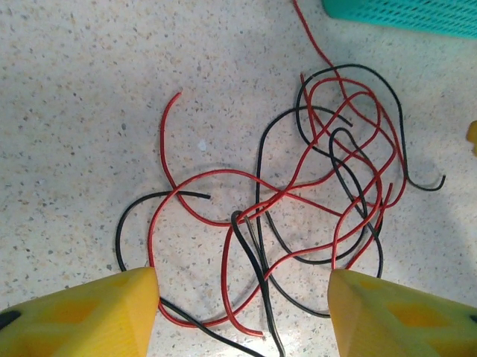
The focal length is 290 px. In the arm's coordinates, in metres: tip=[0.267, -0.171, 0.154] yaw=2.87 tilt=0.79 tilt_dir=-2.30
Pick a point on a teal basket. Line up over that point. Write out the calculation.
Teal basket: pixel (452, 18)
Where the gripper would land: (168, 260)
Gap right in the image ≈ 0.309 m
Gap up in the image ≈ 0.274 m
Image right, in the arm's axes = (cos(yaw), sin(yaw)) = (cos(2.87), sin(2.87)) = (-0.963, 0.268)
Image up, in the arm's axes = (-sin(yaw), cos(yaw)) = (-0.268, -0.963)
Move = gap right × image right + gap up × image up = 0.309 × (-0.963, 0.268) + 0.274 × (-0.268, -0.963) = (-0.371, -0.181) m
Target = tip + move = (0.267, -0.171) + (-0.371, -0.181) = (-0.104, -0.352) m
Distance to move = √((-0.371)² + (-0.181)²) = 0.413 m
Lined up before moving (within 0.02 m)? 0.413 ≥ 0.02, so no
